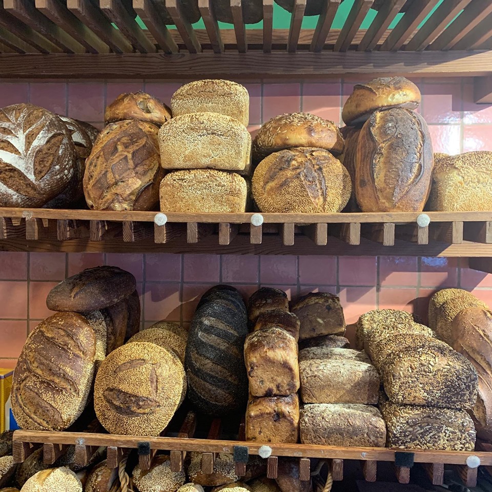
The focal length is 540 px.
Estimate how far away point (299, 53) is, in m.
1.487
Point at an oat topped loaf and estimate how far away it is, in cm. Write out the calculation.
Pixel: (212, 99)
Opposite edges: (172, 96), (248, 101)
Apparent span = √((248 - 172)² + (101 - 96)²) = 76 px
Physical span ≈ 18.0 cm
Distance = focal length × physical span / apparent span = 540 × 18.0 / 76 = 127.9 cm
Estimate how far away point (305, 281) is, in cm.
159.4
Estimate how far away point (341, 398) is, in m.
1.225
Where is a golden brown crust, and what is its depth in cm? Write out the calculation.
Pixel: (394, 163)
Opposite edges: (389, 211), (399, 107)
Apparent span = √((399 - 389)² + (211 - 107)²) = 104 px
Physical span ≈ 23.3 cm
Distance = focal length × physical span / apparent span = 540 × 23.3 / 104 = 121.0 cm
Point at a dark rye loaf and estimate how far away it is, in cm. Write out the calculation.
Pixel: (217, 358)
Opposite edges: (216, 414), (217, 299)
Apparent span = √((217 - 216)² + (414 - 299)²) = 115 px
Physical span ≈ 28.4 cm
Distance = focal length × physical span / apparent span = 540 × 28.4 / 115 = 133.4 cm
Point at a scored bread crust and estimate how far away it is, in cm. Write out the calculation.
Pixel: (296, 134)
Opposite edges: (253, 140), (339, 131)
Apparent span = √((339 - 253)² + (140 - 131)²) = 86 px
Physical span ≈ 20.6 cm
Distance = focal length × physical span / apparent span = 540 × 20.6 / 86 = 129.3 cm
